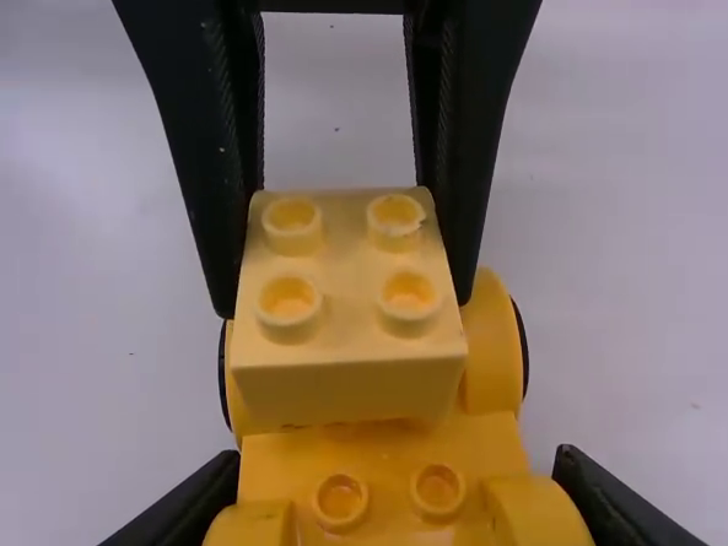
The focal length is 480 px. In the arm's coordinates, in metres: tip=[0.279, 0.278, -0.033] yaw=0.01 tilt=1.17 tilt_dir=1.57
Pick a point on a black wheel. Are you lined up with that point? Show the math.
Black wheel: at (522, 331)
Spot straight below the gripper: (397, 476)
Error right in the image: about 0.026 m
Error up in the image: about 0.024 m
Image right, in the arm's axes = (cos(yaw), sin(yaw)) = (cos(0.01), sin(0.01)) = (1.000, 0.010)
Image up, in the arm's axes = (-sin(yaw), cos(yaw)) = (-0.010, 1.000)
Move = error right * image right + error up * image up = 0.026 * (1.000, 0.010) + 0.024 * (-0.010, 1.000) = (0.026, 0.024) m
Goal = tip + move = (0.279, 0.278) + (0.026, 0.024) = (0.305, 0.302) m
Length of the move = sqrt(0.026^2 + 0.024^2) = 0.035 m
Lined up (within 0.02 m)? 0.035 >= 0.02, so no
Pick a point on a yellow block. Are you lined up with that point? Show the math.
Yellow block: at (348, 334)
Spot straight below the gripper: (397, 476)
Error right in the image: about -0.007 m
Error up in the image: about 0.005 m
Image right, in the arm's axes = (cos(yaw), sin(yaw)) = (cos(0.01), sin(0.01)) = (1.000, 0.010)
Image up, in the arm's axes = (-sin(yaw), cos(yaw)) = (-0.010, 1.000)
Move = error right * image right + error up * image up = -0.007 * (1.000, 0.010) + 0.005 * (-0.010, 1.000) = (-0.007, 0.005) m
Goal = tip + move = (0.279, 0.278) + (-0.007, 0.005) = (0.272, 0.283) m
Length of the move = sqrt((-0.007)^2 + 0.005^2) = 0.009 m
Lined up (within 0.02 m)? 0.009 < 0.02, so yes
